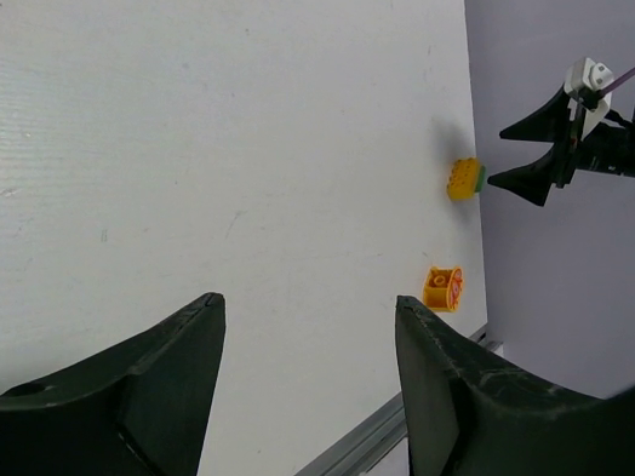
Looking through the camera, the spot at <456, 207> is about 0.69 m away.
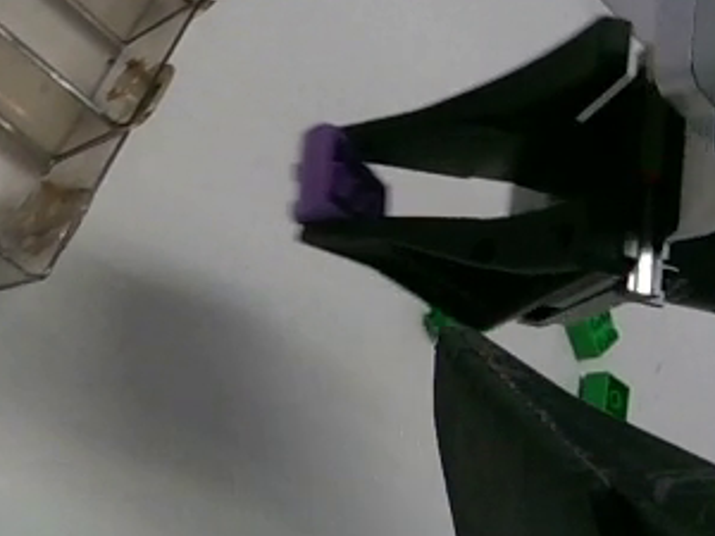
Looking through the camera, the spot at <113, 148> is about 0.39 m away.
